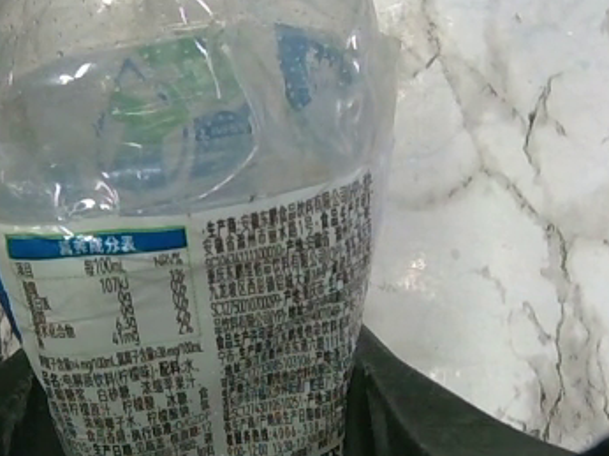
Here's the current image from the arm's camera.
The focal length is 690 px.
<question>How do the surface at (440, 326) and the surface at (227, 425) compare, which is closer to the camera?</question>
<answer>surface at (227, 425)</answer>
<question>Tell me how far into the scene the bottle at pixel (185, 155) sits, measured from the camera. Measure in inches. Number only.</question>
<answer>3.1</answer>
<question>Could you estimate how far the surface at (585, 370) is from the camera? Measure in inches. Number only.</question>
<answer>9.5</answer>
